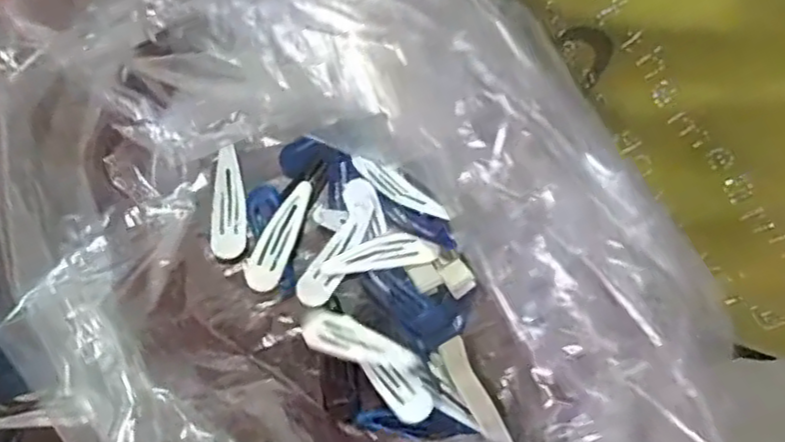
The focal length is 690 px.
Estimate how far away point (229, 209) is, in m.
0.27
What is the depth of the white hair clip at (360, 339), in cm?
25.6
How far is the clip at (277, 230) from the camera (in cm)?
27.0
